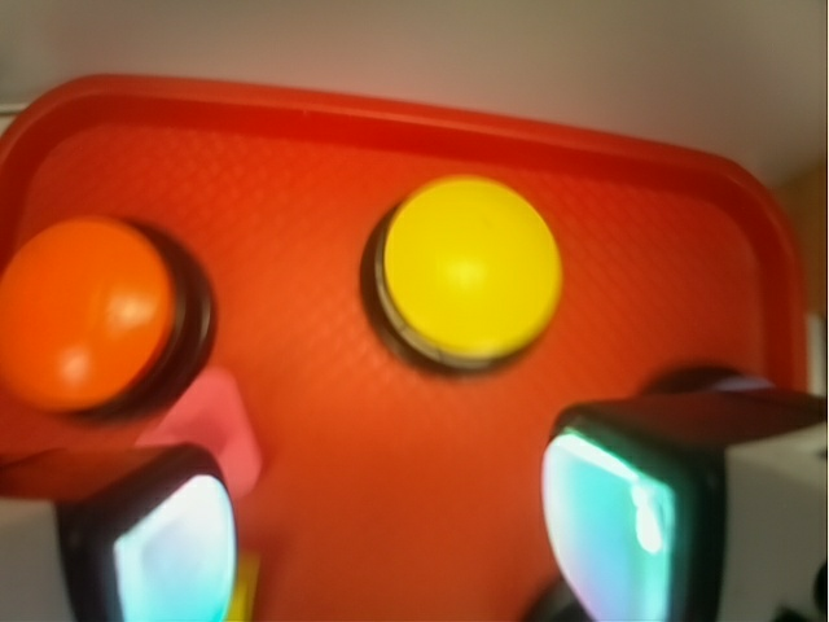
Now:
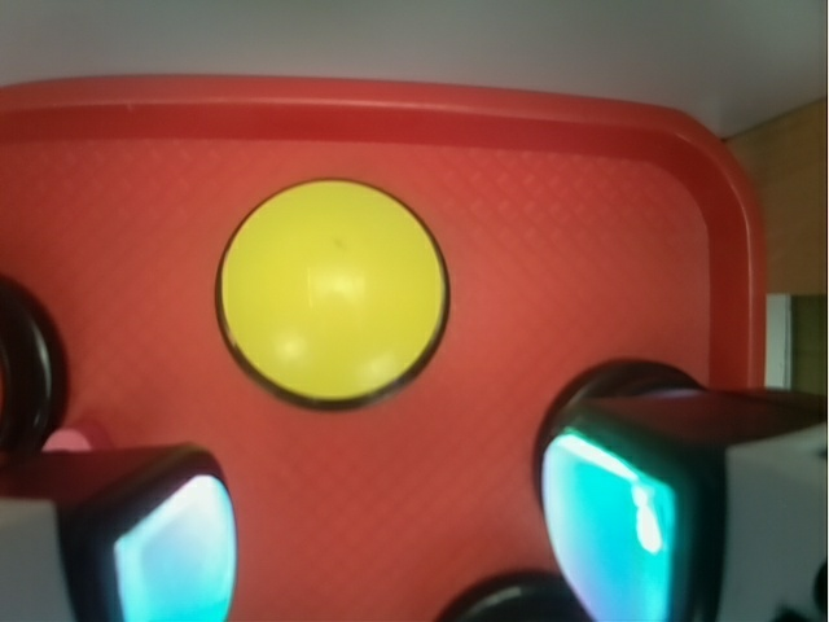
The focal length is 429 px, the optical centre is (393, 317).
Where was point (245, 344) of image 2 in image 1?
[405, 297]
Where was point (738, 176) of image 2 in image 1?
[780, 216]
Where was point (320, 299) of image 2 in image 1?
[470, 266]
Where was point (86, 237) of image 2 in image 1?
[249, 213]
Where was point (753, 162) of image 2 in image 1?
[790, 206]
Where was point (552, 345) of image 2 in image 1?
[633, 342]
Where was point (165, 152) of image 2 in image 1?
[323, 154]
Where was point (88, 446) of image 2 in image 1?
[234, 388]
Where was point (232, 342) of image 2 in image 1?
[389, 298]
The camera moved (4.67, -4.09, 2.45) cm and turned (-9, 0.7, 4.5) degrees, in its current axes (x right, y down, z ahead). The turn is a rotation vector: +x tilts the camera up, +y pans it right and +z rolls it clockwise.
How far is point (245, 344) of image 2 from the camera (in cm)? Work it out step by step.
Same point in image 1: (405, 297)
Lens distortion: small
Corrected for the turn = (405, 297) rotated by (9, -0.7, -4.5) degrees = (396, 228)
Shift in x = 396 - 245 = 151 px
Pixels from centre = 396 - 393 = 3 px
Depth = (focal length * move right - pixels from centre * move ahead) / shift = (429 * 4.67 - 3 * 2.45) / 151 = (2003.43 - 7.35) / 151 = 1996.08 / 151 = 13.2 cm
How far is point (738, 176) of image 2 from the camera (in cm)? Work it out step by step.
Same point in image 1: (780, 216)
Lens distortion: too large to triangulate
Depth by eye: about 17.7 cm
